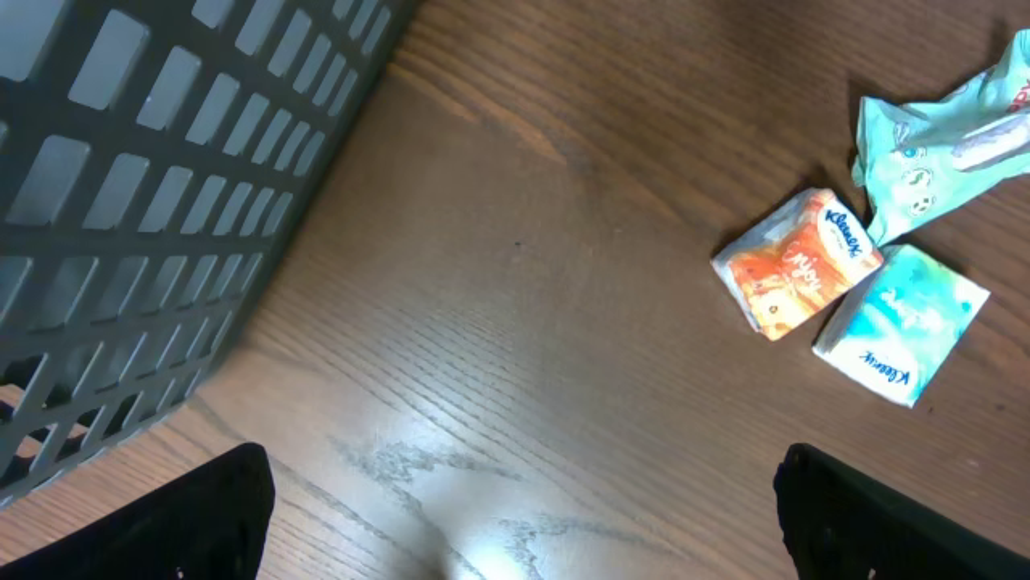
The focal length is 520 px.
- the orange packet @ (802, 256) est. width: 7.4 cm
